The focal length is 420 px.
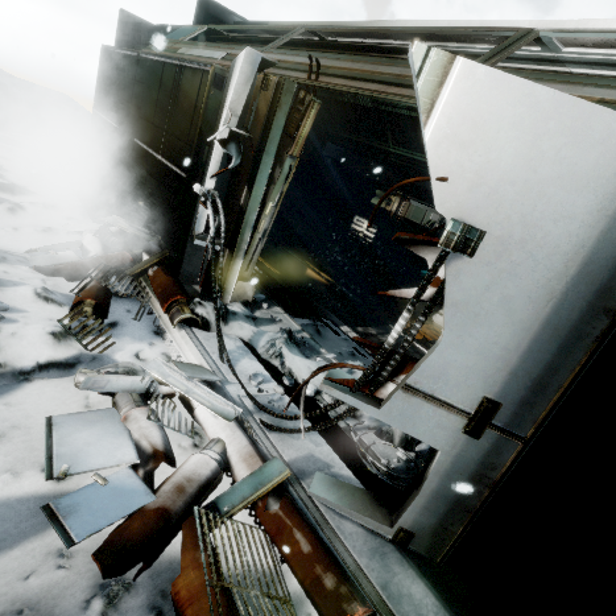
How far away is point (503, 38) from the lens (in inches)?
224

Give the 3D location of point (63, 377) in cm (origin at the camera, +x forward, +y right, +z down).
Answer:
(372, -223, 65)

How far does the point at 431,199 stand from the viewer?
13154 mm

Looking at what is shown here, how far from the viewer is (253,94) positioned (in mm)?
5323

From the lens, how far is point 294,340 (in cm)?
508

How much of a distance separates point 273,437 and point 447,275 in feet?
6.38

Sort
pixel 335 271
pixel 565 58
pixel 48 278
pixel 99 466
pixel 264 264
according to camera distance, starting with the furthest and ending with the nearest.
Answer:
pixel 335 271 → pixel 264 264 → pixel 48 278 → pixel 565 58 → pixel 99 466

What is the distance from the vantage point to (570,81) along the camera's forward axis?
3.05 meters

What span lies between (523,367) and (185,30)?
10030 millimetres

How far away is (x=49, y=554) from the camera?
220 cm

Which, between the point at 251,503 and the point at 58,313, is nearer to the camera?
the point at 251,503

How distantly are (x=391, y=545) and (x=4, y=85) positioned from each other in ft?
53.7

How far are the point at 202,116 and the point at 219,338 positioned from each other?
3521mm

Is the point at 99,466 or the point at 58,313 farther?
the point at 58,313

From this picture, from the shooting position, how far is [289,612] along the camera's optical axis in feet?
7.15

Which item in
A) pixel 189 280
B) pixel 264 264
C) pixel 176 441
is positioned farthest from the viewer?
pixel 264 264

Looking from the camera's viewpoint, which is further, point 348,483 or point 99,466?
point 348,483

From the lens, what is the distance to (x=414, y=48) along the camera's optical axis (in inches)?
83.6

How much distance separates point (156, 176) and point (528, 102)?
6.52 meters

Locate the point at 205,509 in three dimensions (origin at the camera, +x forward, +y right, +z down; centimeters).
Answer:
(250, -64, 127)

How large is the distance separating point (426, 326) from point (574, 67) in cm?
589

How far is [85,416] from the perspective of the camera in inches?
122

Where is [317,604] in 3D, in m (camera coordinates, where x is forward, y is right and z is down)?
(2.25, 0.05, 1.69)
